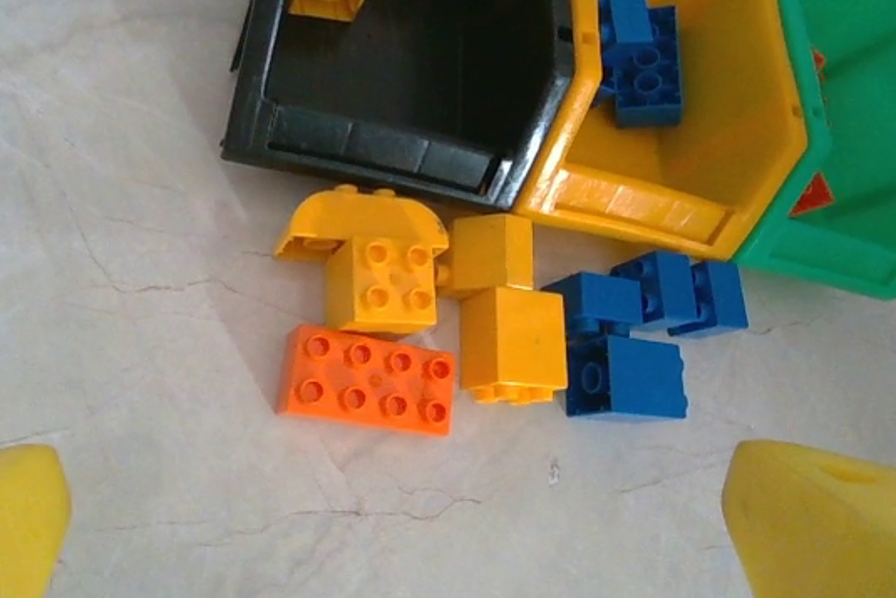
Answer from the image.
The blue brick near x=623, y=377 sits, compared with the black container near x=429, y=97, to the right in the photo.
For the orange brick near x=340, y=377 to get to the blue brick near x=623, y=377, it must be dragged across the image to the right.
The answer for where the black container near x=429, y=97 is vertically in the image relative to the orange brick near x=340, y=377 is up.
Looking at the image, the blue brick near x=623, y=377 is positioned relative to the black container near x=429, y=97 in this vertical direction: down.
